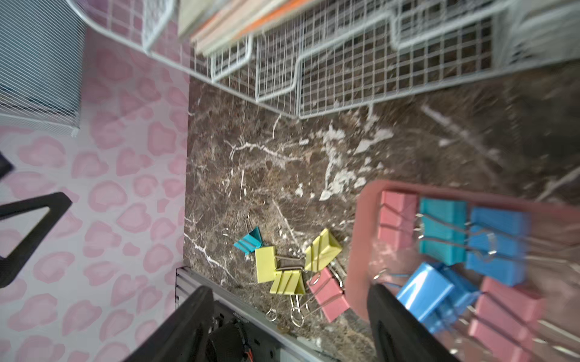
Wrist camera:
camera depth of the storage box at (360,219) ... 24 cm
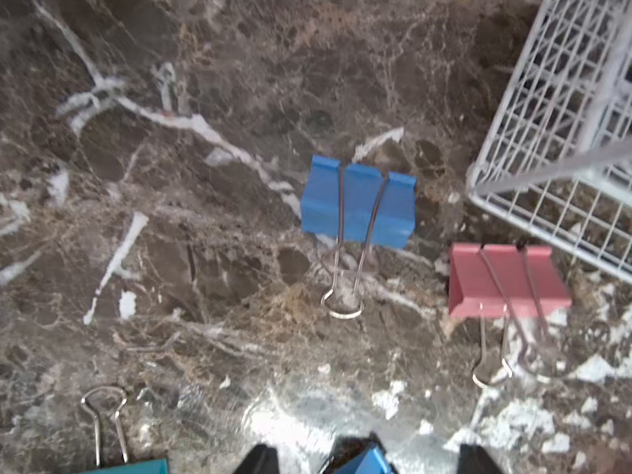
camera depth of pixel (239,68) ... 18 cm
